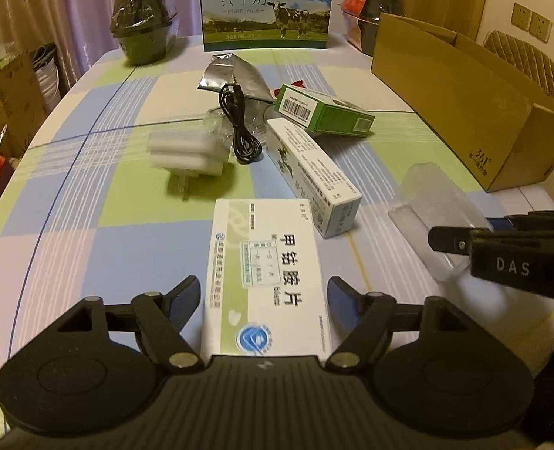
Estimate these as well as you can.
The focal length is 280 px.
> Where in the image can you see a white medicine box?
(266, 270)
